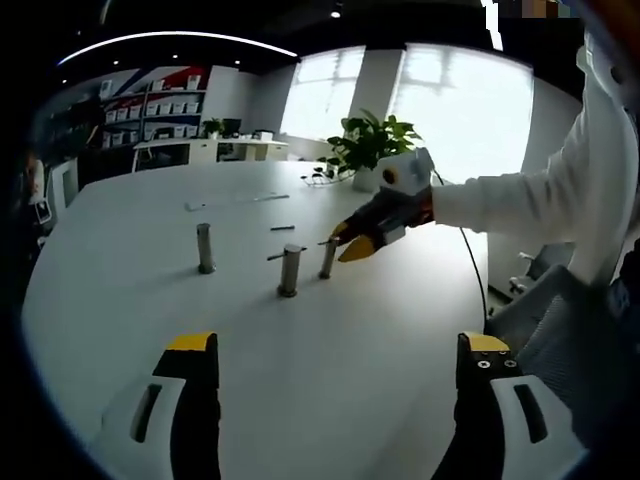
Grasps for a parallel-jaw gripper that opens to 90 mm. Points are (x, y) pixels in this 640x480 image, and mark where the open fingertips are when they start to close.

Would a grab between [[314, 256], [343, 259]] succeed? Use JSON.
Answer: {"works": true}

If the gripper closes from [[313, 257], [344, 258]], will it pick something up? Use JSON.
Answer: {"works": true}

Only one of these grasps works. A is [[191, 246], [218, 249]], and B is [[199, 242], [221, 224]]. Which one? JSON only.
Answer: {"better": "A", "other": "finger_hits_object"}

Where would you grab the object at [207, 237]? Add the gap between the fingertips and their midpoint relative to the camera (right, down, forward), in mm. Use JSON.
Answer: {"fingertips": [[196, 259], [212, 237]], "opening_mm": 55, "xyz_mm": [-164, 5, 236]}

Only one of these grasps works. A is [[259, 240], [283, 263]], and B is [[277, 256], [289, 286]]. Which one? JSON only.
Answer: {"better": "B", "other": "finger_hits_object"}

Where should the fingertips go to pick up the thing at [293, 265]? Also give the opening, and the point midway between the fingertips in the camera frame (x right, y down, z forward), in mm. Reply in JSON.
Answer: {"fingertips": [[272, 262], [313, 274]], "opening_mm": 52, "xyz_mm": [-48, 29, 247]}

